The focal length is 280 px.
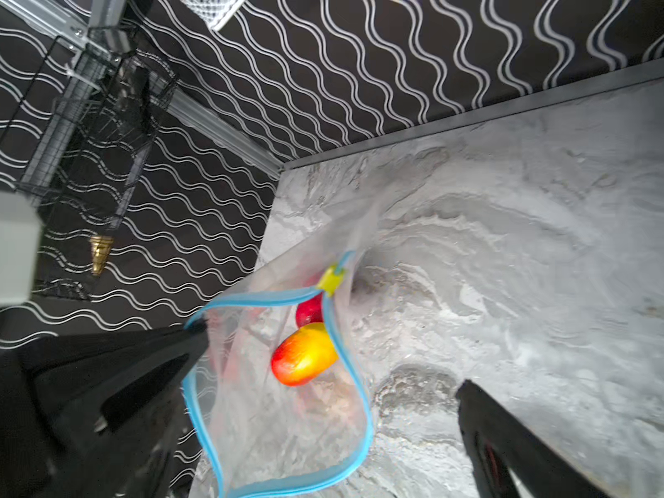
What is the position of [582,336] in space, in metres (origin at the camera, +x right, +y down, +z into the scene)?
(0.222, 0.072, 0.257)

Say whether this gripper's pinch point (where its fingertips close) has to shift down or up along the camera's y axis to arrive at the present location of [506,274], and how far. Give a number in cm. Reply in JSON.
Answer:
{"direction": "up", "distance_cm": 2.2}

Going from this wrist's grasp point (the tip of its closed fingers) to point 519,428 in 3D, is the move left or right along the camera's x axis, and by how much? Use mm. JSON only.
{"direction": "right", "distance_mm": 53}

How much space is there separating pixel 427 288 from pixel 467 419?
273 millimetres

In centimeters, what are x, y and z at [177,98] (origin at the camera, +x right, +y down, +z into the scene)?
(-31.6, -28.8, 55.0)

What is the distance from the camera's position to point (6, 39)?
0.393 meters

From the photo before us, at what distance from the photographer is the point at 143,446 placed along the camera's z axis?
0.072m

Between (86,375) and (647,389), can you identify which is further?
(647,389)

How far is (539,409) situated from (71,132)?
707mm

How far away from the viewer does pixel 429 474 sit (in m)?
0.303

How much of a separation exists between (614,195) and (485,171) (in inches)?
4.72

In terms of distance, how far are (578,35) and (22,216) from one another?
46.1 cm

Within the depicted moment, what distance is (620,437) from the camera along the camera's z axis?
228mm

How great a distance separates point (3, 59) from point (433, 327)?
71.2cm

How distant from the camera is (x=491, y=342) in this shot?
30.1cm

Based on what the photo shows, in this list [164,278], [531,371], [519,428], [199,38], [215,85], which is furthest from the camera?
[164,278]

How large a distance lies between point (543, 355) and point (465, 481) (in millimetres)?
138

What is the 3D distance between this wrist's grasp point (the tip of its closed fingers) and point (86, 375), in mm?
108

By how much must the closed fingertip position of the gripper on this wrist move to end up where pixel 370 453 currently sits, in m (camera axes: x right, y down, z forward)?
(0.051, 0.186, 0.253)

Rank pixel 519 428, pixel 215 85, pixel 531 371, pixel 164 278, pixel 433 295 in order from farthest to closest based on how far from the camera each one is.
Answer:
pixel 164 278, pixel 215 85, pixel 433 295, pixel 531 371, pixel 519 428

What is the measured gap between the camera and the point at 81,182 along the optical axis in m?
0.463

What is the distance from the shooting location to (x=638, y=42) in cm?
28.9

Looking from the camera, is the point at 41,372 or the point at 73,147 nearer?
the point at 41,372

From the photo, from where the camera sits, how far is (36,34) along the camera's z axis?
415 mm

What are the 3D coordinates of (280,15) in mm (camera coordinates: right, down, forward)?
(-69, -291, 360)

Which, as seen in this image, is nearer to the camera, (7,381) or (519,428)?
(519,428)

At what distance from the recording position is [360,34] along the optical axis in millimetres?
358
